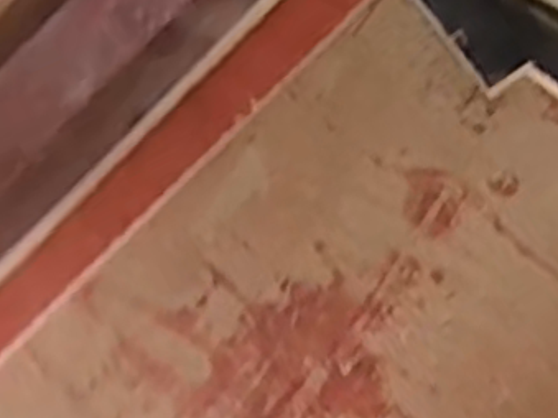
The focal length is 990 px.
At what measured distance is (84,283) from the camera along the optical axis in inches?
24.59

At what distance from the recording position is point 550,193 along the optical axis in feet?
2.055

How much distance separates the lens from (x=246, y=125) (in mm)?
647

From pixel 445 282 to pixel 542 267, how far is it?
62 millimetres

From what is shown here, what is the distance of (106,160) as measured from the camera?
0.633m

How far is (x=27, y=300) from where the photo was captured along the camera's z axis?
620 millimetres

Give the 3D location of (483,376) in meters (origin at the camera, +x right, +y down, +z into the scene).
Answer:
(0.124, 0.101, 0.597)

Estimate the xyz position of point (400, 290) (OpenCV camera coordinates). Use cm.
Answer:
(7.6, 5.1, 61.6)

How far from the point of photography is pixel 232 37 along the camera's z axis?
65.0 cm

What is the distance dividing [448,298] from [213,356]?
5.86 inches

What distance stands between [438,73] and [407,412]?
22.5cm

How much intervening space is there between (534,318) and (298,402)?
153 mm

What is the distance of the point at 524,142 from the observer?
641 millimetres

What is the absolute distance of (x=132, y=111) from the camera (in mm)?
635

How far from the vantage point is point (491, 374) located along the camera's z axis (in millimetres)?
597

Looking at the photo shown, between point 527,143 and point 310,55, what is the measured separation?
0.156m

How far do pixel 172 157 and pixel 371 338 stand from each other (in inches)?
6.72

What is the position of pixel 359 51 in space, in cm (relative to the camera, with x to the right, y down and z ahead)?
(5.5, -10.6, 66.3)
